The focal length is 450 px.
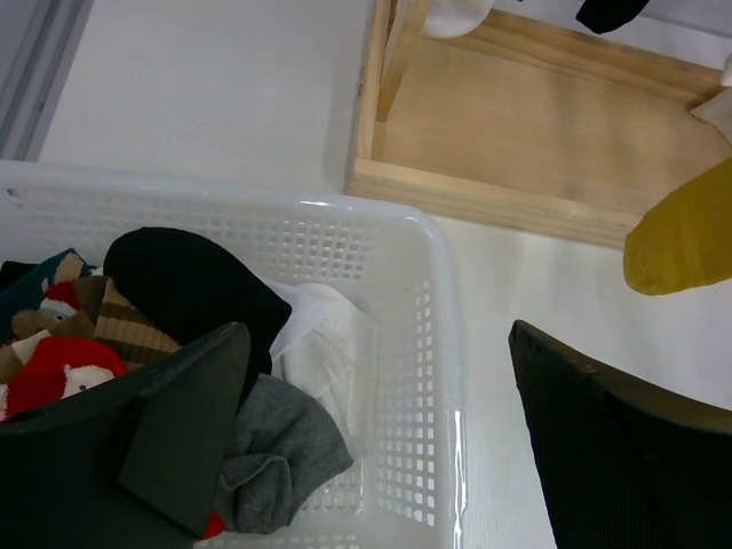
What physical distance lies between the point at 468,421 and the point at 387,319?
0.119 metres

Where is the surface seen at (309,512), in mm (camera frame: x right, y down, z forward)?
(-48, 182, 339)

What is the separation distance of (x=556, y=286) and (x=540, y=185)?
11.2cm

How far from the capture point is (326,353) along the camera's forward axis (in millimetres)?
368

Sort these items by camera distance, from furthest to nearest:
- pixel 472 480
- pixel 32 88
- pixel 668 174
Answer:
pixel 668 174
pixel 32 88
pixel 472 480

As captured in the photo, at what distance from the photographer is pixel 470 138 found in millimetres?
481

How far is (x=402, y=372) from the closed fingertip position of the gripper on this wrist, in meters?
0.194

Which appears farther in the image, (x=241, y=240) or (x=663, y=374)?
(x=663, y=374)

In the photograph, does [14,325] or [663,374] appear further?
[663,374]

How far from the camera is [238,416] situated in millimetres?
332

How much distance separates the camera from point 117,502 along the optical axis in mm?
78

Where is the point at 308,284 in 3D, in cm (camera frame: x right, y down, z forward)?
(-5.5, 0.8, 38.7)

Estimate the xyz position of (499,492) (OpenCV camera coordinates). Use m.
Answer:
(0.109, 0.186, 0.379)

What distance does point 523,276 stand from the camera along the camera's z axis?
44.8 cm

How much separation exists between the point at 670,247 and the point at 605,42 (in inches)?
12.58

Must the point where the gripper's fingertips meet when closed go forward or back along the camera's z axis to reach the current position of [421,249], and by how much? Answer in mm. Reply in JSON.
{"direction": "forward", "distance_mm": 179}

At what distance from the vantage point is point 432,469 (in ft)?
0.934

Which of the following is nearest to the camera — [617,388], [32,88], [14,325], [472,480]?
[617,388]

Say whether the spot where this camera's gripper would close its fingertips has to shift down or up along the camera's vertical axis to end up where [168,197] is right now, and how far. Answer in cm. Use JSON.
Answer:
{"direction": "up", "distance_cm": 7.1}

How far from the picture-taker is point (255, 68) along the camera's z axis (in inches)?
18.06

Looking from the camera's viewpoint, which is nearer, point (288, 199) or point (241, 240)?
point (288, 199)

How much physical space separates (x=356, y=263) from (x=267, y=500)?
189 millimetres

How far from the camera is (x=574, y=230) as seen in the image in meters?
0.449

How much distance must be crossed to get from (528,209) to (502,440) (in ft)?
0.697

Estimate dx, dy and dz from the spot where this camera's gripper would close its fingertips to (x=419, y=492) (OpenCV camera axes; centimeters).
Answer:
(3.0, 12.2, 13.9)

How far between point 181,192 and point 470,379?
0.933 feet

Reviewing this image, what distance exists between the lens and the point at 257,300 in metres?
0.329
